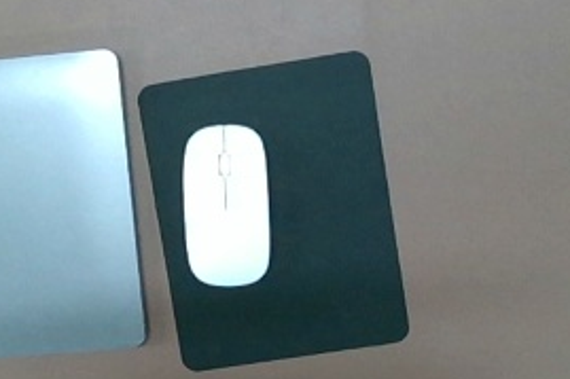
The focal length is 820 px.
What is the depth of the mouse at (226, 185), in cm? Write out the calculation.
Real span ≈ 11.2 cm
Opposite edges: (226, 125), (226, 286)
Span in pixels = 286 − 125 = 161 px
Distance = focal length × real span ÷ span in pixels = 820 × 11.2 ÷ 161 = 57.0 cm
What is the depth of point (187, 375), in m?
0.588
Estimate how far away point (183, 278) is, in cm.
58.2
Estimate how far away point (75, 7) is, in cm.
57.2
